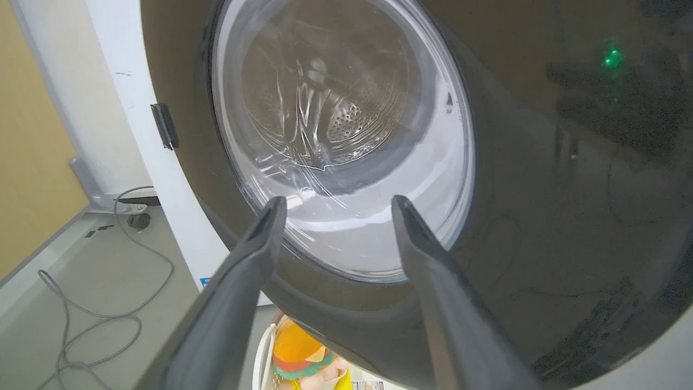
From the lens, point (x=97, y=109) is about 80.9 centimetres away.
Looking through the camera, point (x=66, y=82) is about 75.3 centimetres away.
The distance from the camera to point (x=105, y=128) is 84.2 centimetres.
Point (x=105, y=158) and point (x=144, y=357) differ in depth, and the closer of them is point (x=144, y=357).
